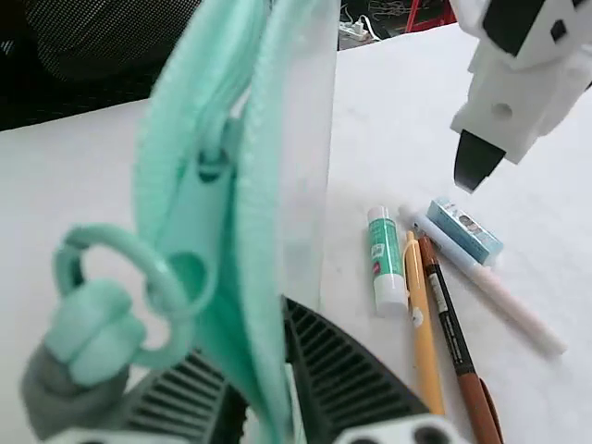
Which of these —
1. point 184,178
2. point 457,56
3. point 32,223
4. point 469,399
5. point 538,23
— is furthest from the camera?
point 457,56

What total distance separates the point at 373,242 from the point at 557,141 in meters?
0.213

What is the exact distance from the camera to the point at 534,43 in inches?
6.28

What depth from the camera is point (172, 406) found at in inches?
3.24

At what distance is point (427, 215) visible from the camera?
0.322m

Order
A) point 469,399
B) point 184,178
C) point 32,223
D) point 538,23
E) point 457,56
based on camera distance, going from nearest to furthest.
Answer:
point 184,178 < point 538,23 < point 469,399 < point 32,223 < point 457,56

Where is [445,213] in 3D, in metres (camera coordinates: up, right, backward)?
(0.008, 0.111, -0.311)

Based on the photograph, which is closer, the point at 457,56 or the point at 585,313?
the point at 585,313

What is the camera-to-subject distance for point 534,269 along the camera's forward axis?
0.290 m

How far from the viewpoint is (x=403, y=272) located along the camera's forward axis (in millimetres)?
281

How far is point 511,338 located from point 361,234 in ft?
0.391

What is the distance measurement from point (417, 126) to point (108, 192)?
0.286 m

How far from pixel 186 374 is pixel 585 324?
269 mm

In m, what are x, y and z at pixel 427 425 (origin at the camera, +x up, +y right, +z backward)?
(-0.036, 0.023, -0.074)

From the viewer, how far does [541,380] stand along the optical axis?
24.1cm

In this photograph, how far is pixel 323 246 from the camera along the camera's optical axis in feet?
1.015

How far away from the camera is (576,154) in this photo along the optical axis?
0.360 m

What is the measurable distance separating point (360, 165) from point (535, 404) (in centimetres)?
21.8

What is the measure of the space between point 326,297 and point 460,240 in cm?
10.5

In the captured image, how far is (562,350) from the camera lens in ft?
0.817

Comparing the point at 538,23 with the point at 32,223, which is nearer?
the point at 538,23

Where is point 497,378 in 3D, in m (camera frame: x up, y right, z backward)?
(-0.090, 0.116, -0.244)

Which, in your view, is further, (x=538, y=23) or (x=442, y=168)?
(x=442, y=168)
